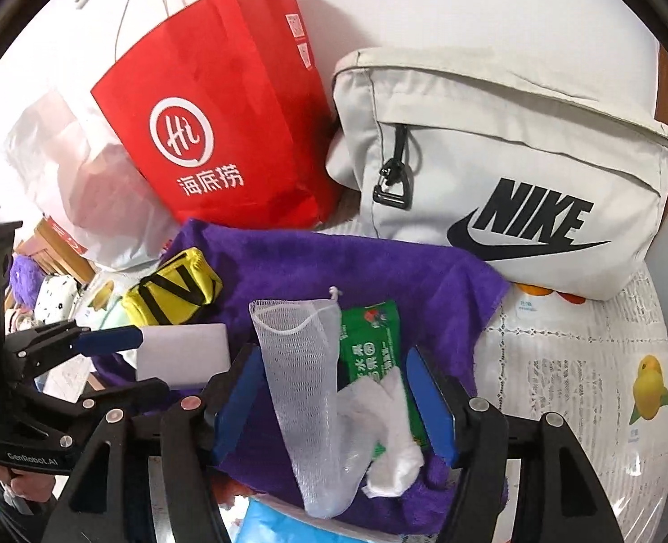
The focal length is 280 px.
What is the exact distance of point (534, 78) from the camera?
12.3cm

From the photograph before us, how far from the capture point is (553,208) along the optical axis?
0.479ft

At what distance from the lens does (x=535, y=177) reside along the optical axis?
0.144 metres

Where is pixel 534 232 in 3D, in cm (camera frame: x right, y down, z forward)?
(14.5, -2.9, 16.2)

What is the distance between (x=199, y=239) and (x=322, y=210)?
0.153 m

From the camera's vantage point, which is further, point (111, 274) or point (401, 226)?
point (111, 274)

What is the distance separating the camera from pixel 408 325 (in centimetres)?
20.5

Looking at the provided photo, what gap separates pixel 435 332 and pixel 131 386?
193 mm

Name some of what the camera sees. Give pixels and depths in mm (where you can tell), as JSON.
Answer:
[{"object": "cream Nike bag", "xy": [500, 160], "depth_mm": 151}, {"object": "white mesh bag", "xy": [302, 399]}, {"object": "green wipes packet", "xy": [369, 345], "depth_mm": 203}, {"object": "white plastic bag", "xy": [68, 174]}, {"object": "purple towel", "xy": [374, 269], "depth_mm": 237}, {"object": "red paper bag", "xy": [230, 120], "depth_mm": 208}]

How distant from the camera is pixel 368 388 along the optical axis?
172 millimetres

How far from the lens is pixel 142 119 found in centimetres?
21.0

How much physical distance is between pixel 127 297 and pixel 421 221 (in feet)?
0.902

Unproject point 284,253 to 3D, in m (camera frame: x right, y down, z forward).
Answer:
(-0.048, -0.018, 0.271)

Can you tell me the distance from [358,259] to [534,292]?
0.166m

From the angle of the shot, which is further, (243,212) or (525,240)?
(243,212)

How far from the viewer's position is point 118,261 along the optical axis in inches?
13.14

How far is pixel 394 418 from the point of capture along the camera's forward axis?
0.140 meters

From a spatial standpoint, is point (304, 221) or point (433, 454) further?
point (304, 221)
